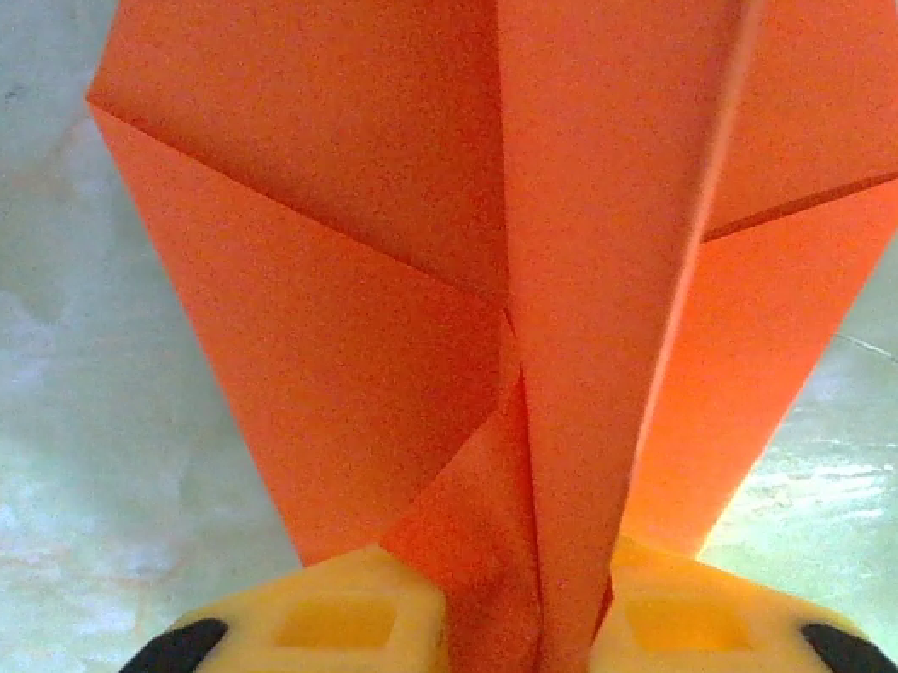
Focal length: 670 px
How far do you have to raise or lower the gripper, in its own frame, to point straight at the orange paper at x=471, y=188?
46 mm up

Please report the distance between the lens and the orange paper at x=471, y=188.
approximately 78 mm

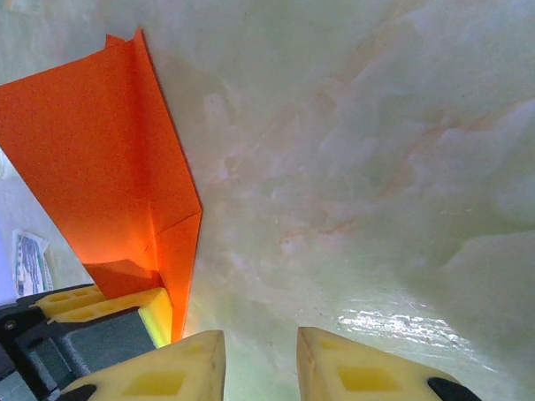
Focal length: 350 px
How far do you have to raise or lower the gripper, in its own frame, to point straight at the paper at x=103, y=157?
24 mm up

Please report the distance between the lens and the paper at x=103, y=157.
approximately 174 mm

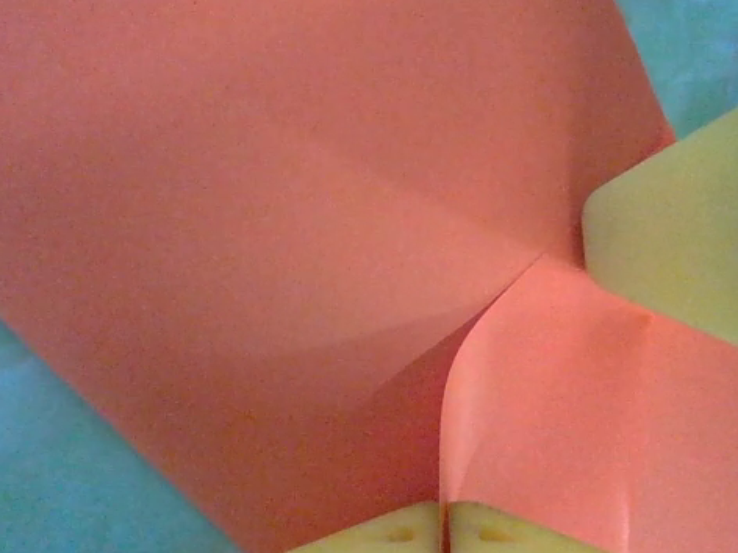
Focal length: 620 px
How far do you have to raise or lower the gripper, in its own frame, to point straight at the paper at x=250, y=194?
47 mm up

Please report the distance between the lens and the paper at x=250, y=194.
approximately 77 mm

